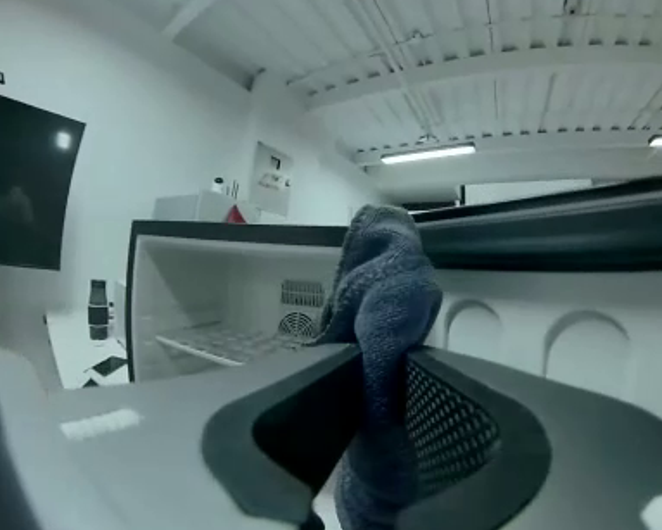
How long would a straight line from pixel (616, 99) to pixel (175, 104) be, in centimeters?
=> 411.7 centimeters.
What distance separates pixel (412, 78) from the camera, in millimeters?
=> 1867 millimeters.
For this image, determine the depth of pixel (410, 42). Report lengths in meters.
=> 1.531 meters.
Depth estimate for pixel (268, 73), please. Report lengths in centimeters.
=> 217.1 centimeters.
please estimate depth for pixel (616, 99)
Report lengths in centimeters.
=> 129.8 centimeters.
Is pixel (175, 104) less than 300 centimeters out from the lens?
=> Yes.
